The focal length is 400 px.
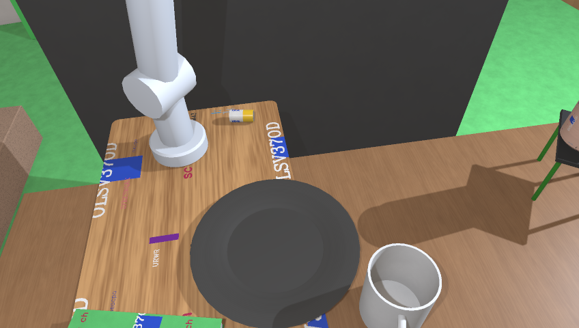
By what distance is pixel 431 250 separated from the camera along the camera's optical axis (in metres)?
0.63

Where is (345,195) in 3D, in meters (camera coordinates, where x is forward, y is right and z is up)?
(0.705, 0.099, -0.056)

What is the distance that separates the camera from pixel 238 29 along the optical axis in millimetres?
928

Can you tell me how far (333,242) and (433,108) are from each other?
758 mm

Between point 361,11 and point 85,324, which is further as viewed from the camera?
point 361,11

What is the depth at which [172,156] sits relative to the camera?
733mm

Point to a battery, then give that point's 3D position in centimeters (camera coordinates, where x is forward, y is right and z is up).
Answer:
[242, 115], at (82.3, -9.9, 10.0)

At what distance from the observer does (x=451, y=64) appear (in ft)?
3.62

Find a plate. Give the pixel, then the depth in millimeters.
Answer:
(274, 253), 622 millimeters

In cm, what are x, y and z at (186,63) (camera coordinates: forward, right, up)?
(67.2, -17.4, 17.0)

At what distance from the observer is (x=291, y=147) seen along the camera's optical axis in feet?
4.08

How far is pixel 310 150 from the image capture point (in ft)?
4.15

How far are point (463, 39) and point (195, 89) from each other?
71.9 cm

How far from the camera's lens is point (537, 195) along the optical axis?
0.68m

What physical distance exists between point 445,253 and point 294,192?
0.863 feet

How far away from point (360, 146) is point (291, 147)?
0.753 feet

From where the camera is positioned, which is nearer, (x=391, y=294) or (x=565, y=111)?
(x=391, y=294)

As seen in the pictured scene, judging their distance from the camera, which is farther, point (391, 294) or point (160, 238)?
point (160, 238)

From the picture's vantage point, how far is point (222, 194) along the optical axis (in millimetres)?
711
